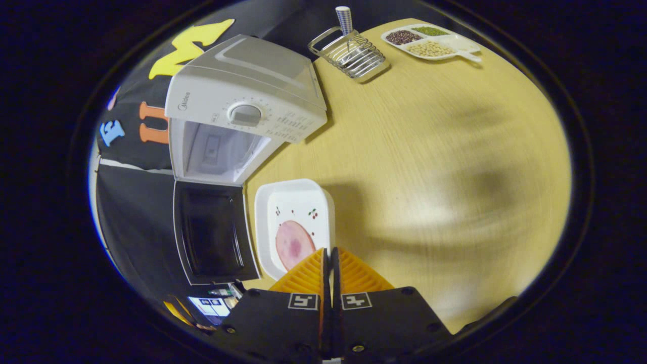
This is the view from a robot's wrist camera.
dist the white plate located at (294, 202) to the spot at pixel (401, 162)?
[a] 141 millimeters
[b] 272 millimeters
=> a
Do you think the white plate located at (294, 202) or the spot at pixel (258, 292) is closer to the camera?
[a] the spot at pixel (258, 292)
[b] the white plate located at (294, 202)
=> a
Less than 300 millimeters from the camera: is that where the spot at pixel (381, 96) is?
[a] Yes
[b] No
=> a
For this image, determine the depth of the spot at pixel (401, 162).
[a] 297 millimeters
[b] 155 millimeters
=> b
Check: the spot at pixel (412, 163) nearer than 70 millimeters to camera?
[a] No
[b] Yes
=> a
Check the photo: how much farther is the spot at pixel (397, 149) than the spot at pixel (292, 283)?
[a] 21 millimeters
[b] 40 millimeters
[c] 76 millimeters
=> c
